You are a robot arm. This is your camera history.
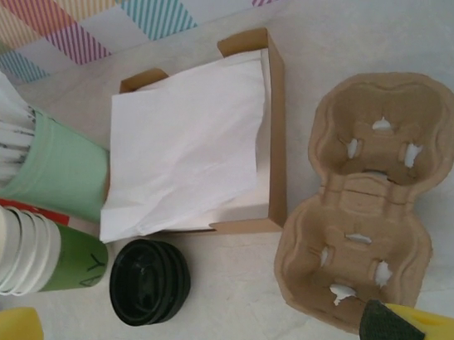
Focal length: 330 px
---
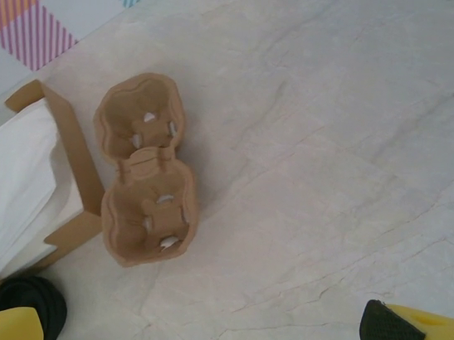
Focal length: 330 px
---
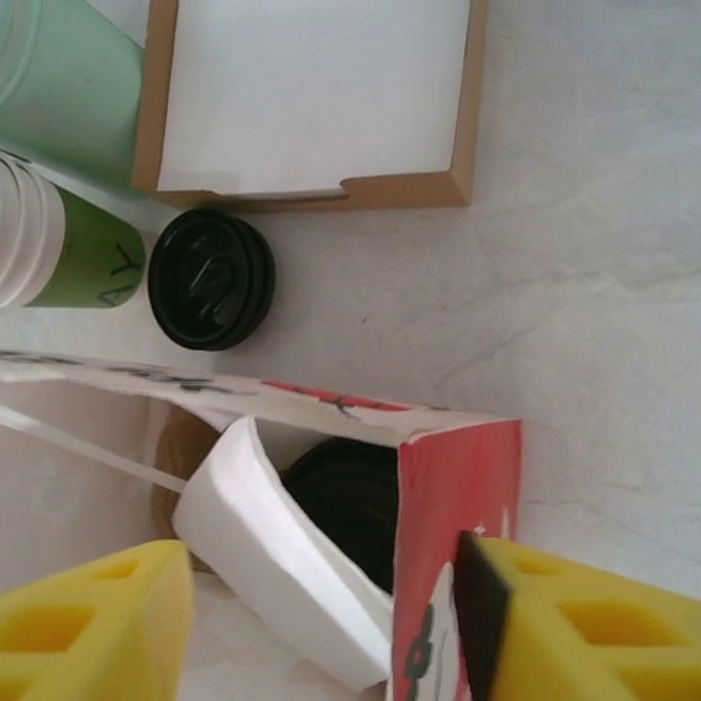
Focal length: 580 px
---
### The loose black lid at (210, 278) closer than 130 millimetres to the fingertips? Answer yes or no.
no

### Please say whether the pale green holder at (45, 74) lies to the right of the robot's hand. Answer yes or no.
no

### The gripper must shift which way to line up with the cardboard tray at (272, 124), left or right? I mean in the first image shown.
right

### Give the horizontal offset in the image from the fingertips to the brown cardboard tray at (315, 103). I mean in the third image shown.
3 millimetres left

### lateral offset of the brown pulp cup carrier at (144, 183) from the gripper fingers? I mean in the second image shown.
59 millimetres left

